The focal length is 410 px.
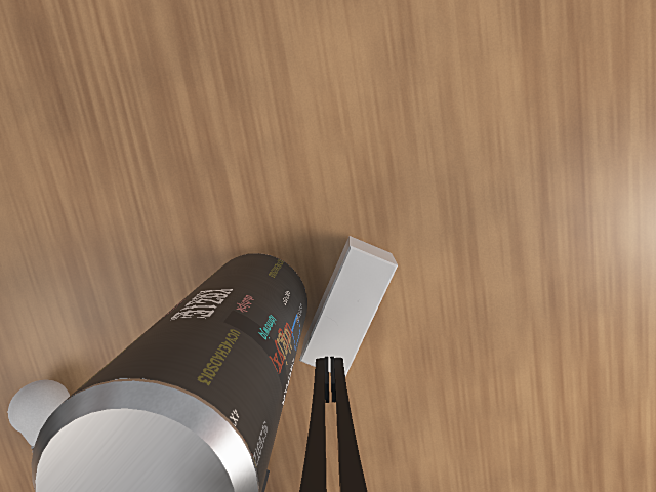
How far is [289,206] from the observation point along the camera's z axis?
210mm

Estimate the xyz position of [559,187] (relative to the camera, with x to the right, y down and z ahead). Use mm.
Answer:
(115, -29, 203)

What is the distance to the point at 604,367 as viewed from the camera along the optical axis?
221 mm

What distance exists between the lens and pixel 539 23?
18.8cm

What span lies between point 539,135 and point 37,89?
249 millimetres

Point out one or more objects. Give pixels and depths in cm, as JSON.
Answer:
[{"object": "can", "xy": [186, 394], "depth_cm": 8.9}, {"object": "block", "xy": [349, 303], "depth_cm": 19.1}, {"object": "bulb", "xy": [35, 407], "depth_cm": 21.2}]

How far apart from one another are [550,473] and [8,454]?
323 mm

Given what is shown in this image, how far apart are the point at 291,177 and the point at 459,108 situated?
89 millimetres

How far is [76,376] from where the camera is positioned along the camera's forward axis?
0.235 m

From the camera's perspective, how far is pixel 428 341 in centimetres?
22.2

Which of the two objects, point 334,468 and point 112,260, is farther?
point 334,468

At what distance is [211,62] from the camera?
0.648ft

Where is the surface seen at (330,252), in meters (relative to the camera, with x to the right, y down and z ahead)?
(0.001, 0.004, 0.214)

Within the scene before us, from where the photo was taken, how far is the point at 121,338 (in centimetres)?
22.9

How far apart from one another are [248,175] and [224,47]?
0.061 m

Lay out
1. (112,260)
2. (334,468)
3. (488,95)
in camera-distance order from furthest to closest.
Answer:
(334,468)
(112,260)
(488,95)

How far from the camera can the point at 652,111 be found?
7.63 inches
